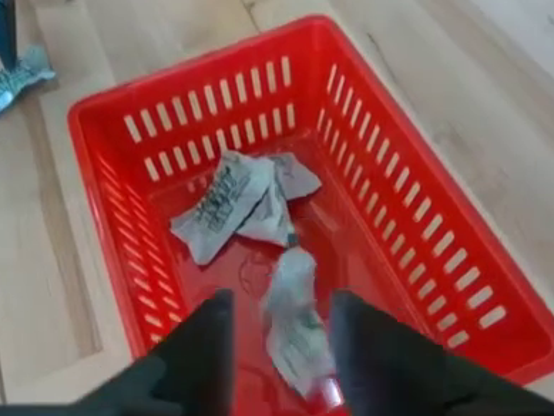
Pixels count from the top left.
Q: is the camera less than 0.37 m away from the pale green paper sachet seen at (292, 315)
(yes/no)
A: Yes.
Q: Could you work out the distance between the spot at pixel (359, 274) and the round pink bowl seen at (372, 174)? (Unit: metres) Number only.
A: Not in the image.
